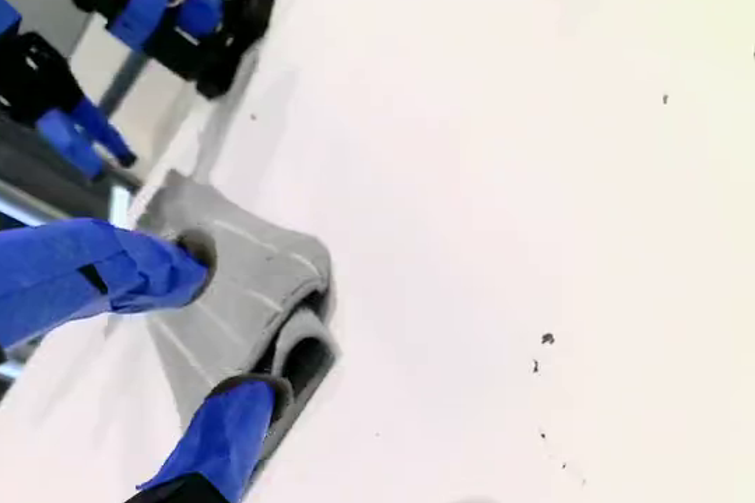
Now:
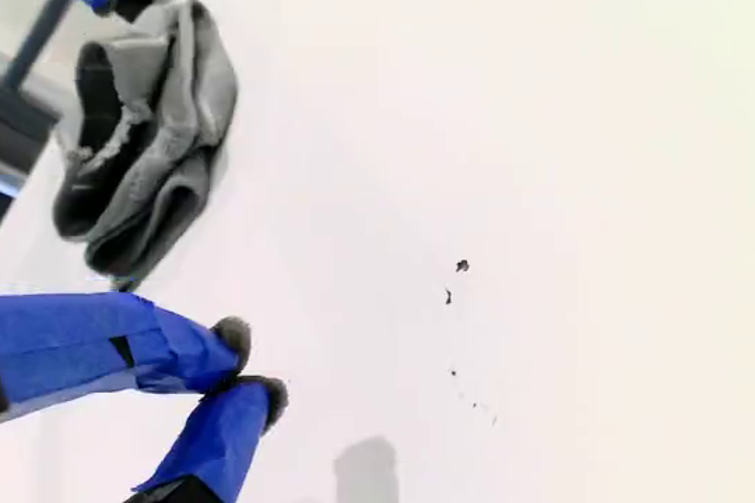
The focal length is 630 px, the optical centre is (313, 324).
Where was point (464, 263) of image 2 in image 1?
[550, 336]
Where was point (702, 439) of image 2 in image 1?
out of view
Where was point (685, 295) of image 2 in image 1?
out of view
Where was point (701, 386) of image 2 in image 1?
out of view
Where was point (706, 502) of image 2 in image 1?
out of view
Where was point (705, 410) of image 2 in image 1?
out of view
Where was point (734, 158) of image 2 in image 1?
out of view
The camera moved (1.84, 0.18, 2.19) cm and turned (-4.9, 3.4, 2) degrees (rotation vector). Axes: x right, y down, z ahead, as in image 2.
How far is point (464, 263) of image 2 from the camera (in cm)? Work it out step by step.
In image 1: (550, 336)
Lens distortion: small
With the camera's turn undone = (550, 336) rotated by (4.9, -3.4, -2) degrees = (508, 275)
Disparity in x = 508 - 464 = 44 px
Pixels from centre = 508 - 313 = 195 px
Depth = (focal length * move right - pixels from centre * move ahead) / disparity = (630 * 1.84 - 195 * 2.19) / 44 = (1159.2 - 427.05) / 44 = 732.15 / 44 = 16.6 cm
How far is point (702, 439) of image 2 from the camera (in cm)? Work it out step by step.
In image 1: out of view, so can't triangulate
Estimated depth ~ 11.3 cm
